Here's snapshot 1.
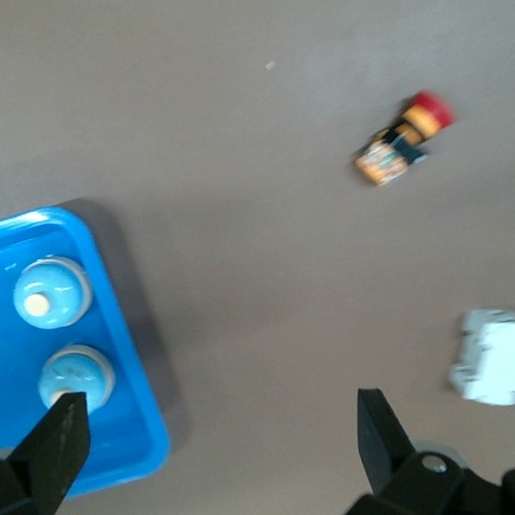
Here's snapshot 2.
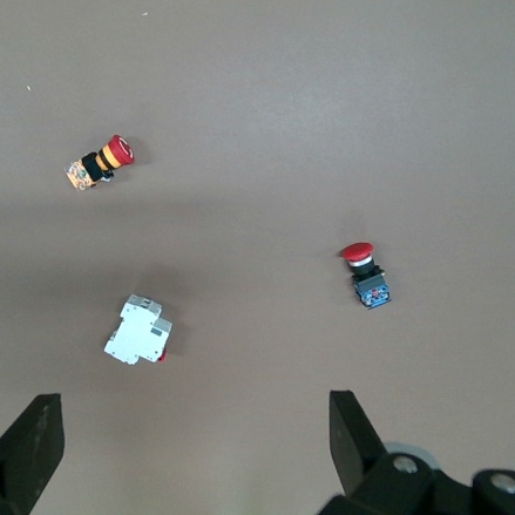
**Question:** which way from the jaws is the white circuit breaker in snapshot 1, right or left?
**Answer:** right

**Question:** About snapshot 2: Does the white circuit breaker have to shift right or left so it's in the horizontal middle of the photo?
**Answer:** right

